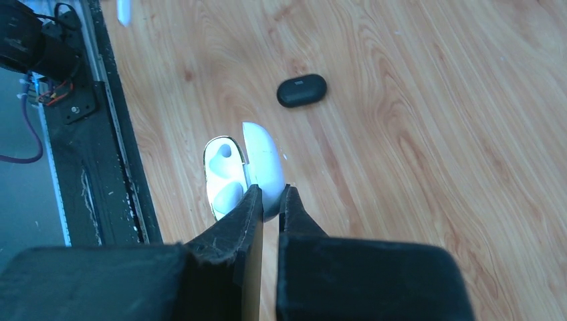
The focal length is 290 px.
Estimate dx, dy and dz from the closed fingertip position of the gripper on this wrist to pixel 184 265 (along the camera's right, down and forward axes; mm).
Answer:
(-7, -4, -112)

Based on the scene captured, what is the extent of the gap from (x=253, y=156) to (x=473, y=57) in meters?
0.348

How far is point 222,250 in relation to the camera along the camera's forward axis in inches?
2.84

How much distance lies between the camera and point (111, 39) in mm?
484

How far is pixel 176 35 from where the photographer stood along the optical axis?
454 millimetres

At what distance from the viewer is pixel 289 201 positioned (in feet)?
0.380

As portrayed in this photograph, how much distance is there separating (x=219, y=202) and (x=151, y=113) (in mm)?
356

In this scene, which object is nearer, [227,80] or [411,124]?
[411,124]

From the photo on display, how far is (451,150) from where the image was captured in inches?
13.46

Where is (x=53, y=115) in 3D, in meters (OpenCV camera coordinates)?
(-0.390, -0.075, 0.487)

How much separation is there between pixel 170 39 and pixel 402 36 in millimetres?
347

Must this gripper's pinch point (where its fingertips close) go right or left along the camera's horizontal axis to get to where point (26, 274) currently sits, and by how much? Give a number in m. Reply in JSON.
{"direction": "left", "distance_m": 0.022}

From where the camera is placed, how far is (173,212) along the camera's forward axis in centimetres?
41.6

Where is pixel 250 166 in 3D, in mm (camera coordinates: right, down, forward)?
(-15, 4, 144)

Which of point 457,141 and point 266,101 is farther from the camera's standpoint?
point 266,101

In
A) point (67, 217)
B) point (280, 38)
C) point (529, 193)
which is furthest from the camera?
point (67, 217)

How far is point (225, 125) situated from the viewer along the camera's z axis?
0.415m

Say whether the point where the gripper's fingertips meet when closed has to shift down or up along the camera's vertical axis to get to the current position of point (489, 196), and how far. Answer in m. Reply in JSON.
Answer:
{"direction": "down", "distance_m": 0.026}

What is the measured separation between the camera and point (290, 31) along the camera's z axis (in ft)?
1.344

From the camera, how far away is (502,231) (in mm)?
320

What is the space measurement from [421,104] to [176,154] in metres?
0.343

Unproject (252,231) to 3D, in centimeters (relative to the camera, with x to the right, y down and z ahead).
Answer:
(-0.9, 2.2, 8.7)

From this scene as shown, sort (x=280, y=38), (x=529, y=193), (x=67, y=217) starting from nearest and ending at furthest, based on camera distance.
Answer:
(x=529, y=193), (x=280, y=38), (x=67, y=217)

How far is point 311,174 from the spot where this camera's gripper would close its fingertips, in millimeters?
233

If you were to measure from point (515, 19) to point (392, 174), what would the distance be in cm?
23.8

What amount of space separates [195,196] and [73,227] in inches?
8.50

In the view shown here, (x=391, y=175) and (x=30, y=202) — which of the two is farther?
(x=30, y=202)
